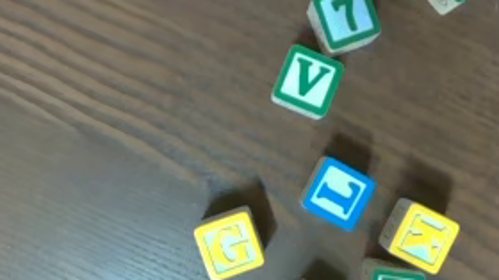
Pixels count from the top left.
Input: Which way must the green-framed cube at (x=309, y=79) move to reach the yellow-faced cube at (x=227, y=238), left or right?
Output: Left.
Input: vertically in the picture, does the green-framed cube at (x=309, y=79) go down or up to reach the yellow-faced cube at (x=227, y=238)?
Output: Down.
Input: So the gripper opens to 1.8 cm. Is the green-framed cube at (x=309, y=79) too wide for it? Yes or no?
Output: Yes.
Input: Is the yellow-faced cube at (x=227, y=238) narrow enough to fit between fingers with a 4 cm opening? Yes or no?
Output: Yes.
